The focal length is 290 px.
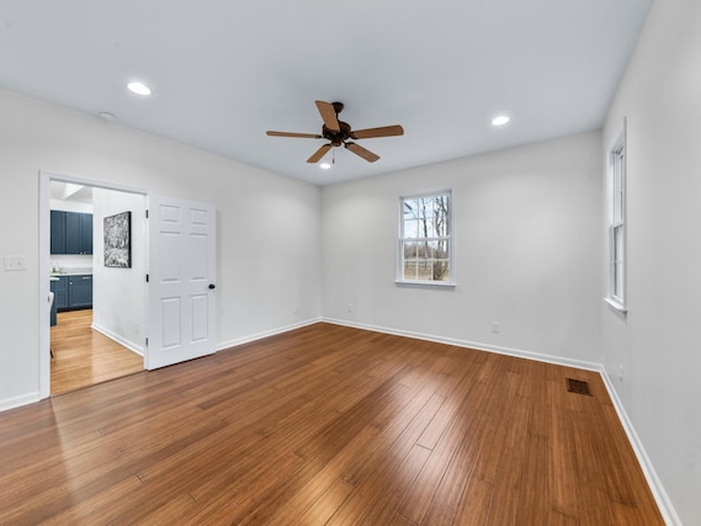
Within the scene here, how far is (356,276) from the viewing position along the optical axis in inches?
205

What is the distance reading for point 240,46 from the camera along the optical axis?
6.49 feet

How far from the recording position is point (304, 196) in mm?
5336

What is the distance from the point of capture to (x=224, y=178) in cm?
403

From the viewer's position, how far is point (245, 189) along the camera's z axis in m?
4.31

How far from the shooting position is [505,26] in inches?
72.1

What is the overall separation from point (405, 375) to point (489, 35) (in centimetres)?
299

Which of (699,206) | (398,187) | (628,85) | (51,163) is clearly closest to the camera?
(699,206)

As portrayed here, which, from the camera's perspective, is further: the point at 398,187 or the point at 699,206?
the point at 398,187

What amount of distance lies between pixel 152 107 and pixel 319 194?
10.5 feet

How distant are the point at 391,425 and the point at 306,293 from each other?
3.43 m

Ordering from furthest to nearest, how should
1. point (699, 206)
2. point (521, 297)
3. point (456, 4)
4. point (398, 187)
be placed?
point (398, 187) > point (521, 297) > point (456, 4) > point (699, 206)

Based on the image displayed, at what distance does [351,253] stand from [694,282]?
427 cm

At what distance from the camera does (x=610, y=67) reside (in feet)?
7.33

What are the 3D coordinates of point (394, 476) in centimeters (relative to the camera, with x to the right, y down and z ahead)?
(26, 125, 170)

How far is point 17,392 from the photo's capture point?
2440 millimetres

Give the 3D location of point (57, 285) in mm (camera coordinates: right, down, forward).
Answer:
(-6418, 489, 6233)

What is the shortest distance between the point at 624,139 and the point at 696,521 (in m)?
2.43

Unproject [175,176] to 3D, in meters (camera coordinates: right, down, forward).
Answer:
(-2.15, -1.06, 3.52)

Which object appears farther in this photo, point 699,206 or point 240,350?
point 240,350

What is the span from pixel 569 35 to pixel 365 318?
4.20m

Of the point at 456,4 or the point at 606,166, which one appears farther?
the point at 606,166

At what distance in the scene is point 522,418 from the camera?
2.31m
